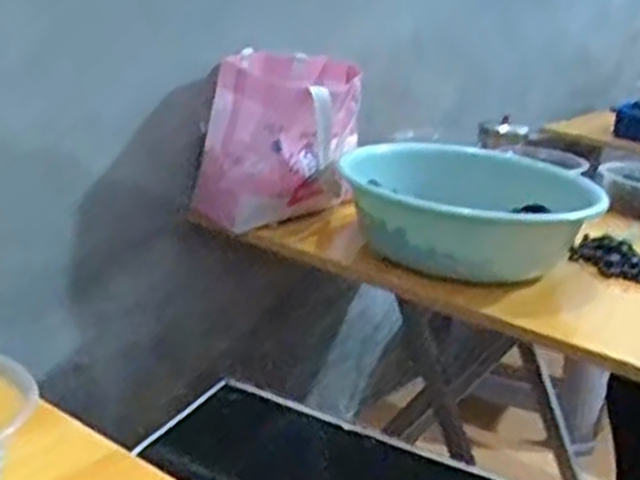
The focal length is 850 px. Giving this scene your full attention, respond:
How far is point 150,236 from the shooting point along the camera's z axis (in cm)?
104.0

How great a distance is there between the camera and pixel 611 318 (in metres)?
1.022

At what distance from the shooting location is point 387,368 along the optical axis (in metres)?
1.603

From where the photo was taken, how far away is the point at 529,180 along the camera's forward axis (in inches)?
42.77

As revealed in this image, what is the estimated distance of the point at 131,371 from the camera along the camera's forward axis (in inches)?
42.01

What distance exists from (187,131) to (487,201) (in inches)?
15.91

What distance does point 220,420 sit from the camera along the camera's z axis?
3.203ft

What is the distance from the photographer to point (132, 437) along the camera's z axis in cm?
107.2

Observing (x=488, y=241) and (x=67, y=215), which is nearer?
(x=67, y=215)

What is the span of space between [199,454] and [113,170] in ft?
1.133

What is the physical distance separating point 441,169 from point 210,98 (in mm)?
311

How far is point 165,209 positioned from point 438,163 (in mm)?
354

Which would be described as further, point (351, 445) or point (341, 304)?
point (341, 304)

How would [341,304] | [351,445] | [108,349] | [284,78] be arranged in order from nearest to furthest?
[351,445] < [108,349] < [284,78] < [341,304]

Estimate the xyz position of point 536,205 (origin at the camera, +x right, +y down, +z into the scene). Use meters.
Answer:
(0.275, -0.044, 1.098)

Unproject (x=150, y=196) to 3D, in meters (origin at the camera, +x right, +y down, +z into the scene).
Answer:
(-0.205, -0.052, 1.025)

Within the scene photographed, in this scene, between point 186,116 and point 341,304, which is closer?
point 186,116

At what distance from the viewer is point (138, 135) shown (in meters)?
0.994

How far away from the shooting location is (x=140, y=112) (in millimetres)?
996

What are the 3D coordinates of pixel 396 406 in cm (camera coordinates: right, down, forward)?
(14.6, 31.8, 163.9)

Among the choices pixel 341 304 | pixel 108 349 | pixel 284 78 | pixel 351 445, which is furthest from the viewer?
pixel 341 304

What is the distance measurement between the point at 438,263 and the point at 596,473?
719mm

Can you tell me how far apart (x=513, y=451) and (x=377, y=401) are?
0.870 feet
